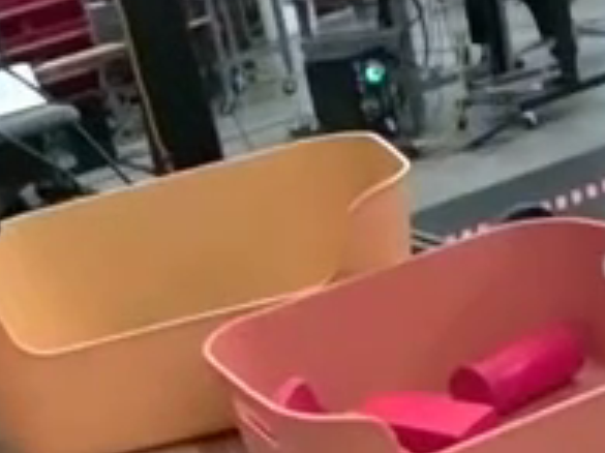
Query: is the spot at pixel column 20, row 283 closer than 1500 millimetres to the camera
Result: yes
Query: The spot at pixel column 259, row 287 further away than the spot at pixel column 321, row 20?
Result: no
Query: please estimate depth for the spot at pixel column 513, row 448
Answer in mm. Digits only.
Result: 422
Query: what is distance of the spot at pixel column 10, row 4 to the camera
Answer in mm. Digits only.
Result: 4496
